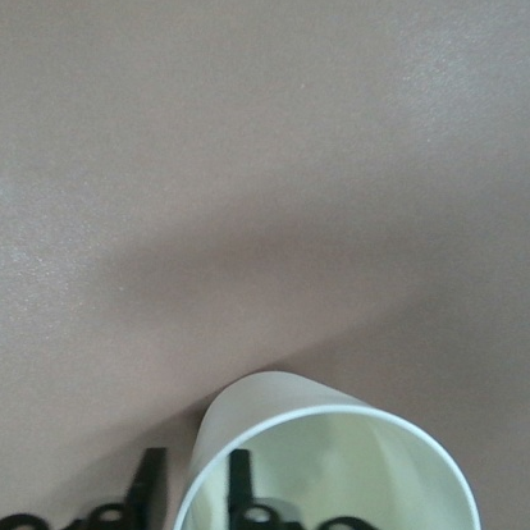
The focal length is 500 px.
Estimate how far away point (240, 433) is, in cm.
11.9
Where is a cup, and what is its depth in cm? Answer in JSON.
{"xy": [332, 456], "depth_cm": 19.5}
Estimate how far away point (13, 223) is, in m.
0.184
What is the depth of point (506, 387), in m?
0.208
